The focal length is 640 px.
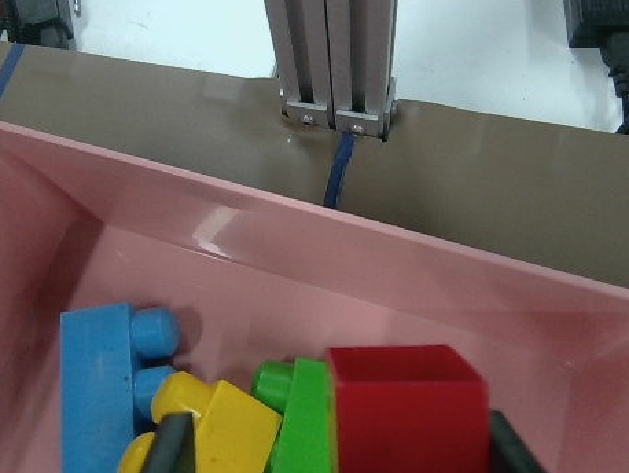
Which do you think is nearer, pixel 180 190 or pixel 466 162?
pixel 180 190

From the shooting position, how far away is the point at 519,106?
474mm

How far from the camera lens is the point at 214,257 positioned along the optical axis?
37.6cm

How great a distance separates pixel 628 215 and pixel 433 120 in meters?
0.123

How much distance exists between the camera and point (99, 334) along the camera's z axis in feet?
1.090

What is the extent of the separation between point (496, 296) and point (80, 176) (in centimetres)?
21.3

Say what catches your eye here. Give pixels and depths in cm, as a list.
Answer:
- box (19, 204): 34.4 cm
- red block (407, 424): 14.5 cm

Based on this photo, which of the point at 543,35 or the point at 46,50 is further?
the point at 543,35

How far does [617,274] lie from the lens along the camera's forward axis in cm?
36.0

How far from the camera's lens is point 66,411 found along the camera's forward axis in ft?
1.052

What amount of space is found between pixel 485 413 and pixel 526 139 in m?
0.278

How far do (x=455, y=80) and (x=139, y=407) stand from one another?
324 mm

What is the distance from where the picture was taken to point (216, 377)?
13.96 inches

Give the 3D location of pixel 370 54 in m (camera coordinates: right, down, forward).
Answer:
(0.028, -0.091, 0.317)

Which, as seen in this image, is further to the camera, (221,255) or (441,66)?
(441,66)

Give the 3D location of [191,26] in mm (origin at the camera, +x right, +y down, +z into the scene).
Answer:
(-102, -173, 518)

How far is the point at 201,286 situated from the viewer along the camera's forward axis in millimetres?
372

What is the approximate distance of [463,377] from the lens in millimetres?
148
